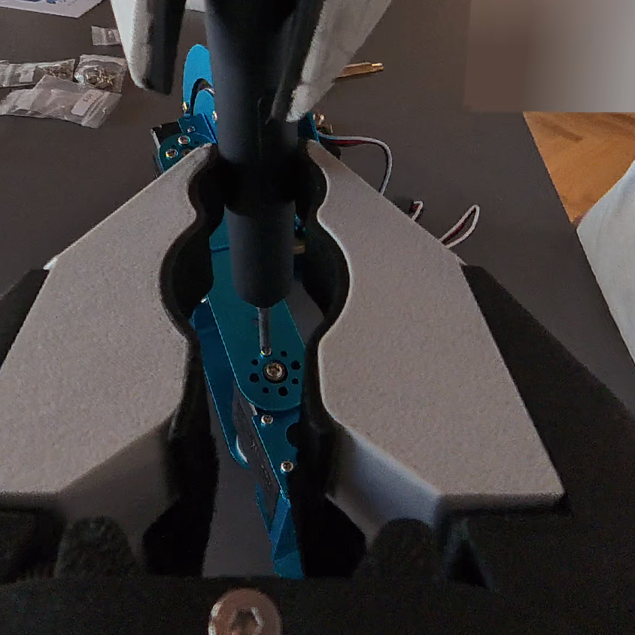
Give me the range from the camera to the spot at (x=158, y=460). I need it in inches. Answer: 2.9 in.
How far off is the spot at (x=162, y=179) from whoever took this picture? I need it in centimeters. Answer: The depth is 11.2 cm.
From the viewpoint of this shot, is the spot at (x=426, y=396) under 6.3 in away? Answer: yes
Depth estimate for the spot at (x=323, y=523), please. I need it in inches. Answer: It's 8.6 in away.
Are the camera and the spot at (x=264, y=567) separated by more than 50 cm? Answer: no
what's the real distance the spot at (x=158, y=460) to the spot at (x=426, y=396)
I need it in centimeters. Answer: About 3.3 cm, straight-line.
